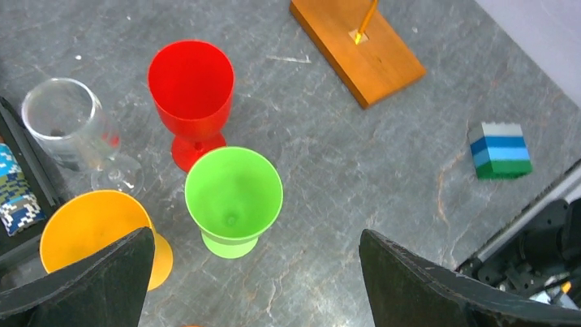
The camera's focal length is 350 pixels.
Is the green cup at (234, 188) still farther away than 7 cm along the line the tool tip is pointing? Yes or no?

yes

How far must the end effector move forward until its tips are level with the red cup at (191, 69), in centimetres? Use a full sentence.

The remaining forward travel before the fingers are even with the red cup at (191, 69) is 25.3 cm.

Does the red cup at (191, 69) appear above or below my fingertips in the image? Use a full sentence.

The red cup at (191, 69) appears above the fingertips in the image.

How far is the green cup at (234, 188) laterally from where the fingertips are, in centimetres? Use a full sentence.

The lateral offset of the green cup at (234, 188) from the gripper fingertips is 2.7 cm to the left.

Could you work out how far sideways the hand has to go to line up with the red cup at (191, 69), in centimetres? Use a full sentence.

The horizontal offset in the image from the tool tip to the red cup at (191, 69) is 7.0 cm to the left.

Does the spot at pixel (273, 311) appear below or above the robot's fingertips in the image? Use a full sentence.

The spot at pixel (273, 311) appears below the robot's fingertips in the image.

